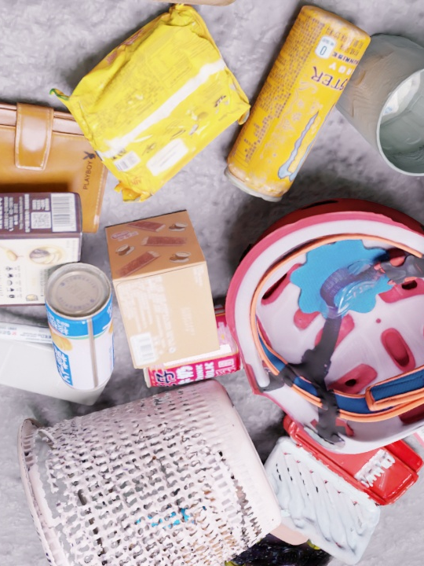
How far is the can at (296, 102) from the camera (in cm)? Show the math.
Opposite edges: (340, 17), (251, 195)
Real size ≈ 15.8 cm
Size in the image = √((340 − 251)² + (195 − 17)²) = 199 px
Focal length ≈ 720 px
Distance = focal length × real size ÷ size in the image = 720 × 15.8 ÷ 199 = 57.2 cm
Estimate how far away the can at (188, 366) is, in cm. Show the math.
Opposite edges: (142, 371), (233, 340)
Real size ≈ 9.1 cm
Size in the image = √((233 − 142)² + (371 − 340)²) = 96 px
Distance = focal length × real size ÷ size in the image = 720 × 9.1 ÷ 96 = 68.2 cm
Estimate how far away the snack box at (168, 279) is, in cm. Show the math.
Opposite edges: (147, 218), (178, 360)
Real size ≈ 12.7 cm
Size in the image = √((178 − 147)² + (360 − 218)²) = 145 px
Distance = focal length × real size ÷ size in the image = 720 × 12.7 ÷ 145 = 63.1 cm
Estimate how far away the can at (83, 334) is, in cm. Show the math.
Opposite edges: (78, 262), (80, 390)
Real size ≈ 10.9 cm
Size in the image = √((80 − 78)² + (390 − 262)²) = 128 px
Distance = focal length × real size ÷ size in the image = 720 × 10.9 ÷ 128 = 61.3 cm
